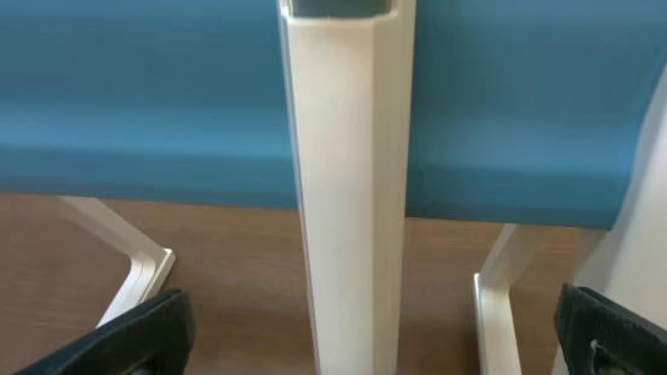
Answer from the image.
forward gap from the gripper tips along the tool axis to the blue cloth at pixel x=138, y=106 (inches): 1.6
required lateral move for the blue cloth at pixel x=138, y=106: left
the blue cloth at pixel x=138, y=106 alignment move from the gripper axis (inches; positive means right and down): (-2.8, -1.3)
